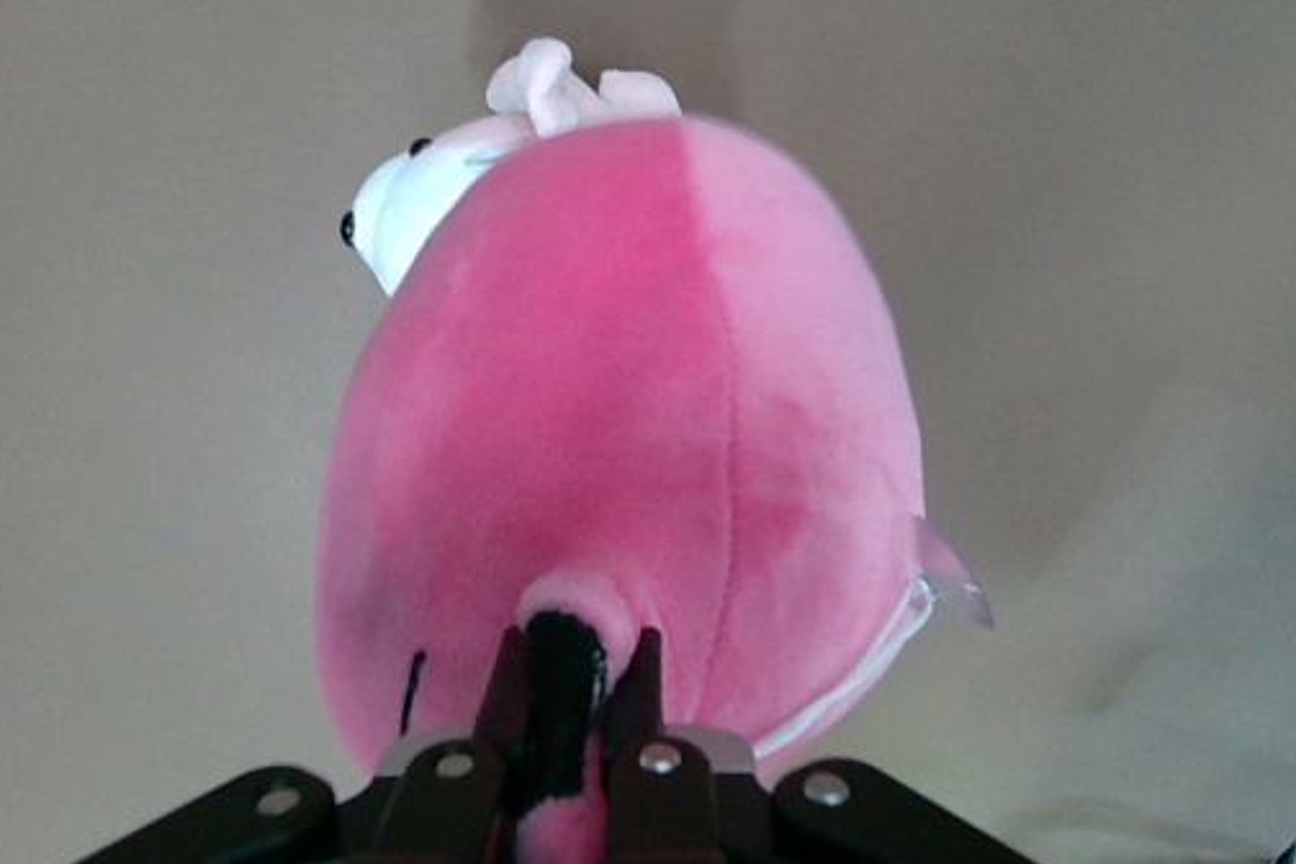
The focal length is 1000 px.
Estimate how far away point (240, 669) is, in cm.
68.3
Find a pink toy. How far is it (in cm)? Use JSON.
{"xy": [626, 417], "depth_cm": 17.8}
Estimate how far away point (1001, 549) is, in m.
0.648
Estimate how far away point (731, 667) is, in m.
0.169
